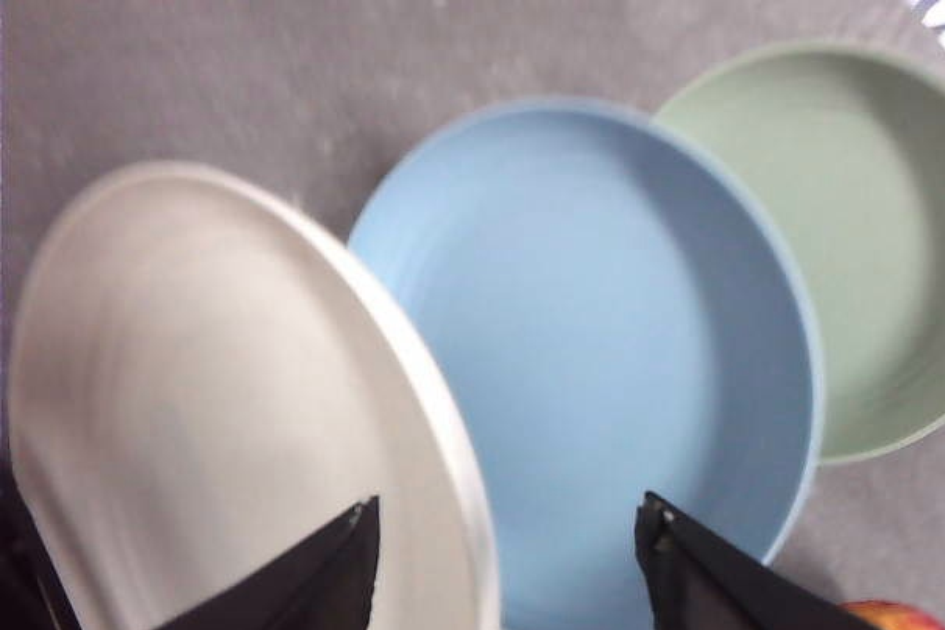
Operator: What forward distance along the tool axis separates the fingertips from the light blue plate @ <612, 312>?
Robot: Estimated 14.4 cm.
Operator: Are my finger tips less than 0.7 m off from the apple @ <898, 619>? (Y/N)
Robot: Y
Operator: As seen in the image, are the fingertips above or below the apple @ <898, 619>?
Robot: The fingertips appear above the apple @ <898, 619> in the image.
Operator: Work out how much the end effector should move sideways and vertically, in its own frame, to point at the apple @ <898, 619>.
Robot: It's 18.3 cm right and 15.4 cm down.
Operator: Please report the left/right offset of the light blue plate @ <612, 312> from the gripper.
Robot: It comes to 3.8 cm right.
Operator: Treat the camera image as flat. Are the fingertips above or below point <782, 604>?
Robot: In the camera image, the fingertips are above point <782, 604>.
